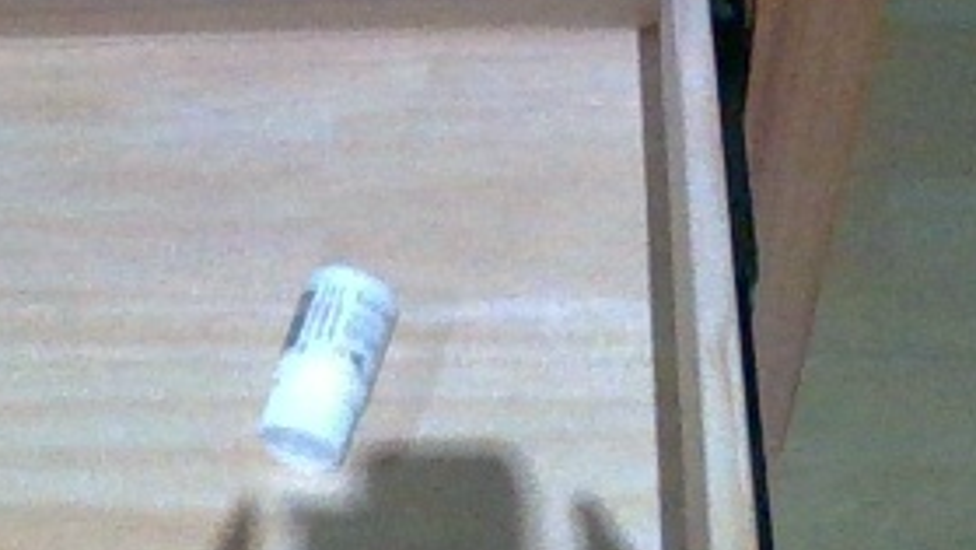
The true width of the medicine bottle at pixel 323,362 is 0.030 metres.
The physical length of the medicine bottle at pixel 323,362 comes to roughly 0.064 metres.
